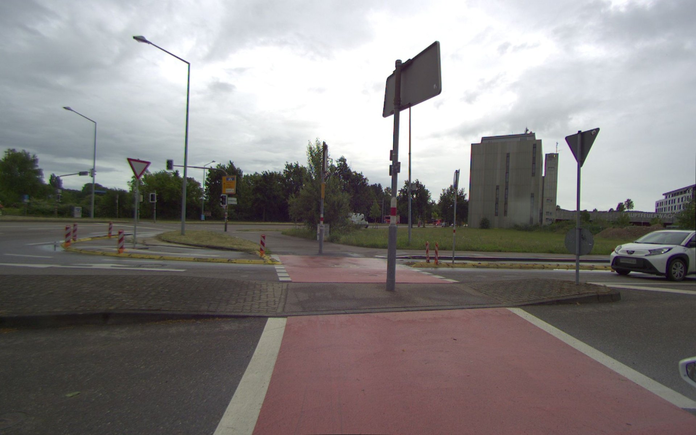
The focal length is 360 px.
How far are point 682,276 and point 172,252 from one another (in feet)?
51.3

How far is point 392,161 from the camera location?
6.64 metres

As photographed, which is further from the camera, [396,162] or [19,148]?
[19,148]

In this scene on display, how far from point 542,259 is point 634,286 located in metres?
6.72

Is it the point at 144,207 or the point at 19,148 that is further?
the point at 19,148

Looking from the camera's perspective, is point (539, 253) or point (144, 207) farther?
point (144, 207)

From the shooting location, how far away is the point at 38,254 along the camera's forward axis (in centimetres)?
946

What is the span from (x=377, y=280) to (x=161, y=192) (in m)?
59.1

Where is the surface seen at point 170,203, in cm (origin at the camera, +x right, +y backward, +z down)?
(-3223, -6375, -291)

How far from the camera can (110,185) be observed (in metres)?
55.6

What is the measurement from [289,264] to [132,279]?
4.25m

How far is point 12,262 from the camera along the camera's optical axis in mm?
7872

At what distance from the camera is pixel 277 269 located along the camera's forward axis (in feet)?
27.9

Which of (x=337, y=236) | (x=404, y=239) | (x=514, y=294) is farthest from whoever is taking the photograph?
(x=337, y=236)

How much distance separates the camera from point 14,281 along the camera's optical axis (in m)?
5.27

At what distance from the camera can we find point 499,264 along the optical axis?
12.6 meters

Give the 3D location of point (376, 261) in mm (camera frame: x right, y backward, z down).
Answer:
(826, -11218, 1250)

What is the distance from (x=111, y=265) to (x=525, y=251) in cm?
1679

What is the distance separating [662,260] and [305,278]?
1067 centimetres

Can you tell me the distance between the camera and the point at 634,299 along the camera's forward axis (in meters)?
6.78

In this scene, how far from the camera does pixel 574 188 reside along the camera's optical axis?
7.78 meters

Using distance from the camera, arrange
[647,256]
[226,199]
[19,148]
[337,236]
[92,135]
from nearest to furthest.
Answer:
[647,256] → [337,236] → [226,199] → [92,135] → [19,148]

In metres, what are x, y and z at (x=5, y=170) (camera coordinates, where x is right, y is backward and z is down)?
(-63.12, -65.28, -8.73)
